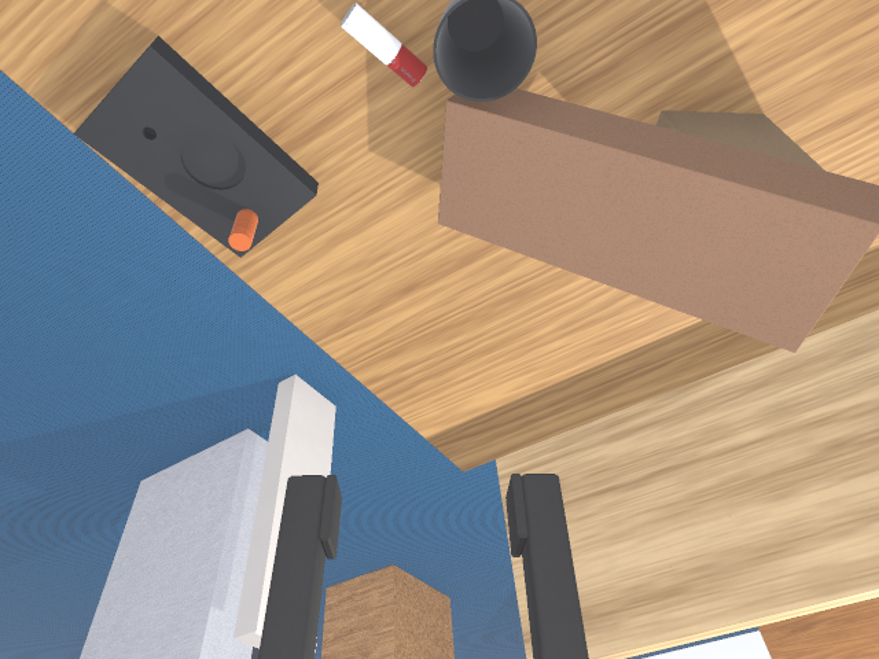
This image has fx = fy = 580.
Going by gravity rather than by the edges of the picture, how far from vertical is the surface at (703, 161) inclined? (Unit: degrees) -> 0
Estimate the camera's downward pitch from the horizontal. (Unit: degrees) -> 46
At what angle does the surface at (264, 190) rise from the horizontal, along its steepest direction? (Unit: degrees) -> 0
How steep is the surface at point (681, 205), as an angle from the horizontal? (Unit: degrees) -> 32
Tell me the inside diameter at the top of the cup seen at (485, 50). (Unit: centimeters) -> 5
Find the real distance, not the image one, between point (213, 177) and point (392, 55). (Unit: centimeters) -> 13
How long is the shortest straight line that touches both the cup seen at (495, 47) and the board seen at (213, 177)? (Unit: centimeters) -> 12
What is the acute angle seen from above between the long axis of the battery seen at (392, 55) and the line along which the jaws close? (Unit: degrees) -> 41
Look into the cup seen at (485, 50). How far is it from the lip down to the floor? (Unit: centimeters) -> 4
